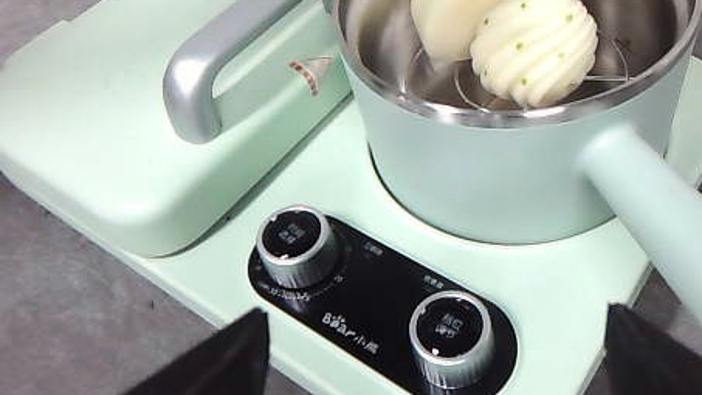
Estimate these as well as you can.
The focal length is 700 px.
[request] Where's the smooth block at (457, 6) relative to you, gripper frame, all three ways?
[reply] 11 mm to the right, 21 mm up and 228 mm forward
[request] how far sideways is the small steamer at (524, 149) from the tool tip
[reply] 34 mm to the right
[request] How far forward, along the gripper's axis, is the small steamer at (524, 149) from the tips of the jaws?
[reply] 148 mm
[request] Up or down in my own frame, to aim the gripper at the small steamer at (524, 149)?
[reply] down
